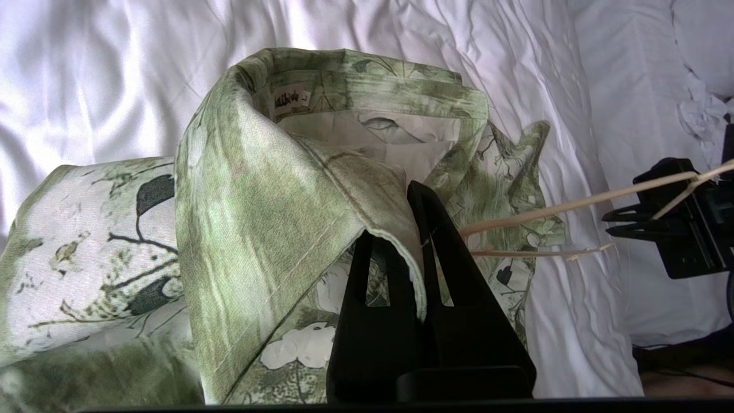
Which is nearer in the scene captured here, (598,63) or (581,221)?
(581,221)

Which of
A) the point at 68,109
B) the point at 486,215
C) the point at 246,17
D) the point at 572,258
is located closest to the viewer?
the point at 68,109

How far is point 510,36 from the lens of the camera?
1.604 ft

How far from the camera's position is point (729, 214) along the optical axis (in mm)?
310

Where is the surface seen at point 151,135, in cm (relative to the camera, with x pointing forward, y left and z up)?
(23.7, 13.6, 5.0)

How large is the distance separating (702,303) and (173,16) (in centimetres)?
121.5

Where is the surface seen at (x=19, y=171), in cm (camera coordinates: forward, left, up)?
(20.2, 18.8, 2.3)

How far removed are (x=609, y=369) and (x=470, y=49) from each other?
476 millimetres

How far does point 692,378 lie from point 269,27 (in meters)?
1.446

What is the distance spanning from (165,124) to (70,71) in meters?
0.056

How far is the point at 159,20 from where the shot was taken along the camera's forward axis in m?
0.247

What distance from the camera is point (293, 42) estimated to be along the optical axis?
0.306 meters

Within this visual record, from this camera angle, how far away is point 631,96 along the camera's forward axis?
975mm

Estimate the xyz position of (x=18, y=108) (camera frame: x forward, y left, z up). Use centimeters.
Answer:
(20.4, 19.0, 5.8)

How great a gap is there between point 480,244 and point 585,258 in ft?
0.843

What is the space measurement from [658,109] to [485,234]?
889 mm

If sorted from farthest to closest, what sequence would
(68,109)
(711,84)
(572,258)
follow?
(711,84), (572,258), (68,109)

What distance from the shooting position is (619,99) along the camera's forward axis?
99.5 centimetres

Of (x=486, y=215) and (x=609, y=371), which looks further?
(x=609, y=371)

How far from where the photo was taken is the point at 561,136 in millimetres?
538

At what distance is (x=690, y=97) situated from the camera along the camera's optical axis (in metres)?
0.959

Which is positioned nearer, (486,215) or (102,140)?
(102,140)

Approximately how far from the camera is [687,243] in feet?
1.086
